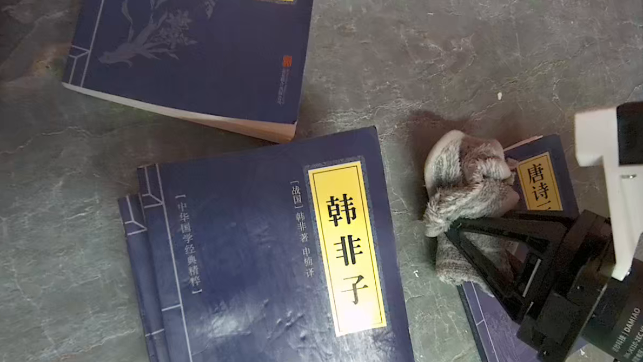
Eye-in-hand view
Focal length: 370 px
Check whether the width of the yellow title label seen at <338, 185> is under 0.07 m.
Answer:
yep
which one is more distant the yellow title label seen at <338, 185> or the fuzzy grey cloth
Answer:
the fuzzy grey cloth
